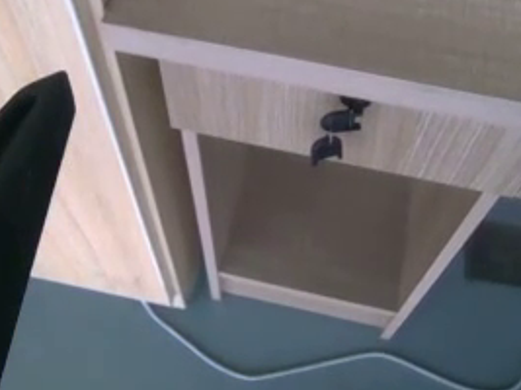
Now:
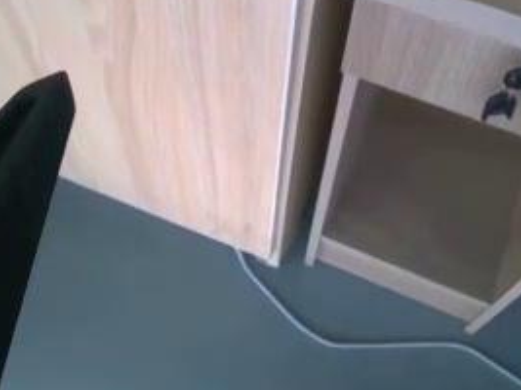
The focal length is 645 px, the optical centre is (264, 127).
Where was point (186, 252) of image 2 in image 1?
[88, 308]
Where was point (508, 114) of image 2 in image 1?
[338, 153]
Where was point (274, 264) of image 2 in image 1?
[180, 306]
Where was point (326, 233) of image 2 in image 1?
[224, 269]
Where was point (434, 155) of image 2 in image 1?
[324, 166]
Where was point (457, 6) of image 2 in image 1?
[253, 59]
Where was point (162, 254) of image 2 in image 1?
[63, 314]
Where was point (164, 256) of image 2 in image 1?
[66, 316]
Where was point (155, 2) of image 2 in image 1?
out of view
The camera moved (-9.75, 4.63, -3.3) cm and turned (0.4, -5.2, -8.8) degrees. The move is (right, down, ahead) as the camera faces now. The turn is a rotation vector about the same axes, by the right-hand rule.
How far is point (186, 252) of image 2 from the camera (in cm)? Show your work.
Match in image 1: (88, 308)
Lens distortion: small
With the camera's turn undone = (88, 308) rotated by (-0.4, 5.2, 8.8) degrees = (124, 285)
Disparity in x = 124 - 186 = -62 px
Pixels from centre = 124 - 264 = -140 px
Depth = (focal length * move right - pixels from centre * move ahead) / disparity = (645 * (-9.75) - (-140) * (-3.3)) / (-62) = (-6288.75 - 462) / (-62) = -6750.75 / (-62) = 108.9 cm
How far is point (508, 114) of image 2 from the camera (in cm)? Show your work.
Match in image 1: (338, 153)
Lens distortion: small
With the camera's turn undone = (338, 153) rotated by (-0.4, 5.2, 8.8) degrees = (393, 174)
Disparity in x = 393 - 508 = -115 px
Pixels from centre = 393 - 264 = 129 px
Depth = (focal length * move right - pixels from centre * move ahead) / disparity = (645 * (-9.75) - 129 * (-3.3)) / (-115) = (-6288.75 - (-425.7)) / (-115) = -5863.05 / (-115) = 51.0 cm
